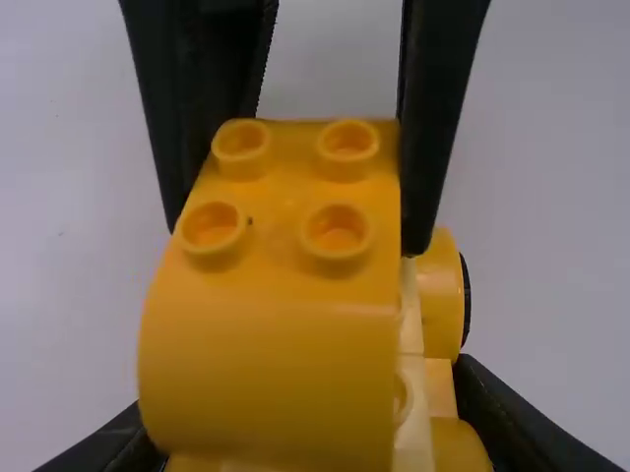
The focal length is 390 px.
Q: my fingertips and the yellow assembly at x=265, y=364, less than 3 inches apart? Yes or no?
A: yes
